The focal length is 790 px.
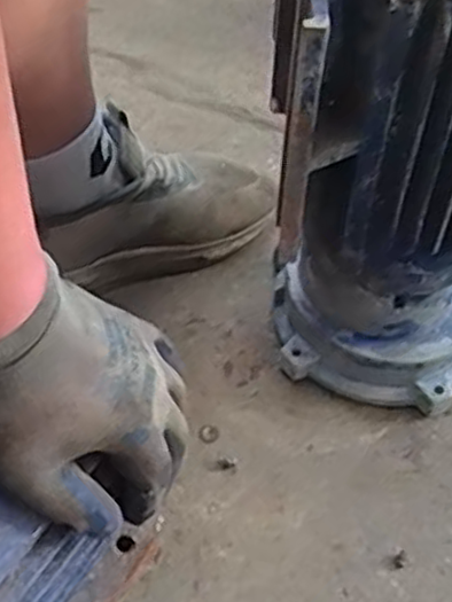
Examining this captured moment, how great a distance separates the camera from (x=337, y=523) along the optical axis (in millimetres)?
568

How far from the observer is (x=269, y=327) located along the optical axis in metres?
0.675

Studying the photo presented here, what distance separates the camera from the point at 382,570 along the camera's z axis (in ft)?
1.805

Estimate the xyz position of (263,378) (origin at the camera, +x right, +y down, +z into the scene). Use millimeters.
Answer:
(31, 63, 644)

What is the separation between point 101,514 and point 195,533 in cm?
16.8

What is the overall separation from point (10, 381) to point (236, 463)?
0.257 meters

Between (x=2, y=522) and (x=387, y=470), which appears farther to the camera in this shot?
(x=387, y=470)

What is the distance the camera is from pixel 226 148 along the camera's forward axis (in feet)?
2.663

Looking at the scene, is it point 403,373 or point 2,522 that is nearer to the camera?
point 2,522

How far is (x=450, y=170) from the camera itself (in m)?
0.432

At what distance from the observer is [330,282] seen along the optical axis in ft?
1.865

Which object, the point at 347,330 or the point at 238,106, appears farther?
the point at 238,106

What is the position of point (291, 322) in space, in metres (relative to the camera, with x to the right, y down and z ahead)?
(0.055, 0.017, 0.647)

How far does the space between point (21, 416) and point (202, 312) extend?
0.314 meters

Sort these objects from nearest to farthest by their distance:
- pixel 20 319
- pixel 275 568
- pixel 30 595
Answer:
pixel 20 319, pixel 30 595, pixel 275 568

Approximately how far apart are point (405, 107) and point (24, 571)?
0.308 m

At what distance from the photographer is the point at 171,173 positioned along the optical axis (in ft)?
2.184

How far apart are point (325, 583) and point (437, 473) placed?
121mm

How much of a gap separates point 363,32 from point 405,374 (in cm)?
29.3

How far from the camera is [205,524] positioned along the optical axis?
56.9cm

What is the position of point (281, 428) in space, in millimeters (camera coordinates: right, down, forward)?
(43, 98, 614)

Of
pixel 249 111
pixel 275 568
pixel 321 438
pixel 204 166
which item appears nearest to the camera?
pixel 275 568

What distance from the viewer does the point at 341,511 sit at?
0.573 metres
